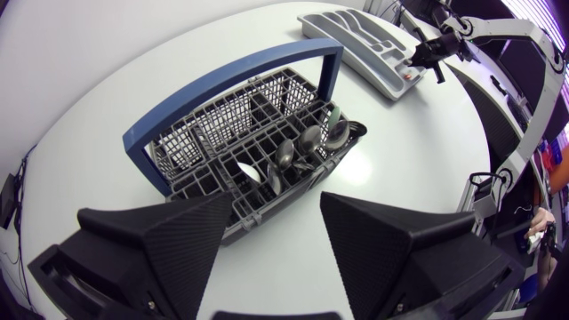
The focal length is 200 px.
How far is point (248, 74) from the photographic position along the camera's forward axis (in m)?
0.132

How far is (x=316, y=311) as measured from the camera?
0.219 metres

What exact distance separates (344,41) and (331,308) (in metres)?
0.630

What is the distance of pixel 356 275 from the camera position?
0.062 metres

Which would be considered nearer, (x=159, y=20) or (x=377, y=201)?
(x=377, y=201)

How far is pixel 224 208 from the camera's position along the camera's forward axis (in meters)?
0.094

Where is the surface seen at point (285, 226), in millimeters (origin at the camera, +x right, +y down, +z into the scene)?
(14, 122, 285)

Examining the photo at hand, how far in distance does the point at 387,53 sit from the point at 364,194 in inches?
16.64

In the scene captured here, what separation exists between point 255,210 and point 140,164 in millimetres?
111

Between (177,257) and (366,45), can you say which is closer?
(177,257)

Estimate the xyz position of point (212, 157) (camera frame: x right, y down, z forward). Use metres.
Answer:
(-0.066, 0.013, 0.203)

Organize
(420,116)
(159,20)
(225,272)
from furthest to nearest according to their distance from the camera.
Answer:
(159,20)
(420,116)
(225,272)

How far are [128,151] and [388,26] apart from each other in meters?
0.971

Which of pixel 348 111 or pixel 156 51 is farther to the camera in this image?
pixel 156 51

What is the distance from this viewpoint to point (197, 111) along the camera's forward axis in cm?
23.1

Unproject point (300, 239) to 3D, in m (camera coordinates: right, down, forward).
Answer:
(0.037, 0.141, 0.276)

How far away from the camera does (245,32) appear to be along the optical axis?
53.3cm

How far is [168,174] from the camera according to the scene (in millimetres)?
188

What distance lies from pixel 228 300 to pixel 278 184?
0.673 feet

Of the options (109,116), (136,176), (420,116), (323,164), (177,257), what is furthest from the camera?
(420,116)

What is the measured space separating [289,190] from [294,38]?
488mm

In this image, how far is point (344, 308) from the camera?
8.68 inches

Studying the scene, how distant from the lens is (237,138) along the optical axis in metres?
0.215
